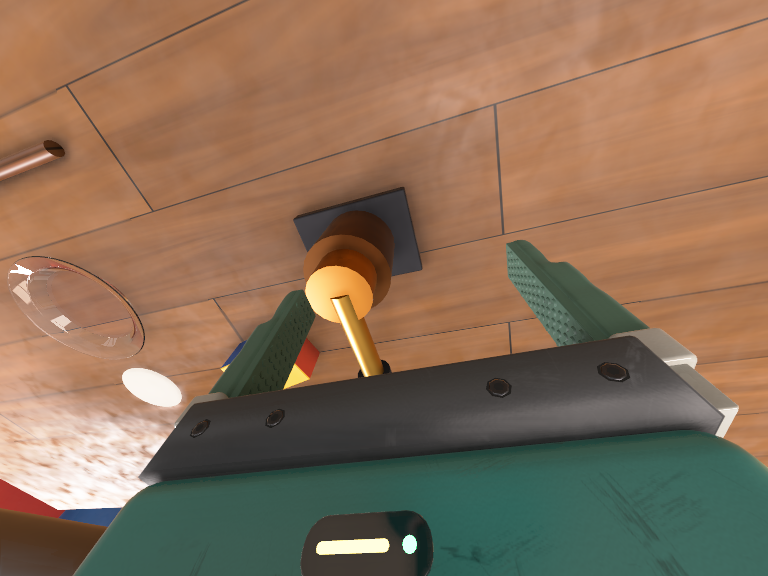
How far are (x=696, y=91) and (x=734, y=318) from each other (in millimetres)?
271

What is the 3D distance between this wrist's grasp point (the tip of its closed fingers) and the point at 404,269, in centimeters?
15.6

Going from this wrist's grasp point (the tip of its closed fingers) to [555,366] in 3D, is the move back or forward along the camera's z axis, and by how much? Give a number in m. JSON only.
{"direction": "back", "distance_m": 0.096}

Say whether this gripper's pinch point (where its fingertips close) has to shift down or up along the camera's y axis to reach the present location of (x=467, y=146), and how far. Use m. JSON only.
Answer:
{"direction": "up", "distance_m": 0.127}

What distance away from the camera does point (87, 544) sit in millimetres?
463

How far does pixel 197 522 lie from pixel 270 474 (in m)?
0.01

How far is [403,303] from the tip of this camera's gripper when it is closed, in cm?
19.8

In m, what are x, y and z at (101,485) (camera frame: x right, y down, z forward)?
(-0.733, 0.512, 0.714)

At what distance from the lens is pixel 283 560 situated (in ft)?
0.13

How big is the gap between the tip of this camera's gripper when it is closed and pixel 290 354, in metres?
0.07

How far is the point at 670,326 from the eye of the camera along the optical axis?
0.34 m

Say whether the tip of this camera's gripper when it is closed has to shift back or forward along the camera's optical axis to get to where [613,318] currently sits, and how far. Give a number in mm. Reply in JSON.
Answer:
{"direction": "back", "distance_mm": 74}

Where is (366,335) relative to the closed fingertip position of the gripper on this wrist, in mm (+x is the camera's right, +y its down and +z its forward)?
(-24, 42, 77)

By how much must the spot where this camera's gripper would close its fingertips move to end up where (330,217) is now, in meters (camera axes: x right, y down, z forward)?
(-0.065, -0.070, 0.130)

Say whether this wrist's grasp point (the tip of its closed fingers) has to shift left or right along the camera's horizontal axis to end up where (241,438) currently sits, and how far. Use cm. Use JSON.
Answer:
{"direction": "left", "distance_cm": 4.2}

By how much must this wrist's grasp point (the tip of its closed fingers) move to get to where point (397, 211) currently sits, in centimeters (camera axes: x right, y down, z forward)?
(0.4, -7.3, 12.2)

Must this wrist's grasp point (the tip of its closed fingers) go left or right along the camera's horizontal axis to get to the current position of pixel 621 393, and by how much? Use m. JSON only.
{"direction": "right", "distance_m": 0.032}

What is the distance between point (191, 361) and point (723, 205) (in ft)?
2.23

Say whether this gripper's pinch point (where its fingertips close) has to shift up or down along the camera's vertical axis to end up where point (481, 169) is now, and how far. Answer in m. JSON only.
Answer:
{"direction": "up", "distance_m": 0.110}

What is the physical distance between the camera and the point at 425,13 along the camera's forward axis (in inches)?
8.26
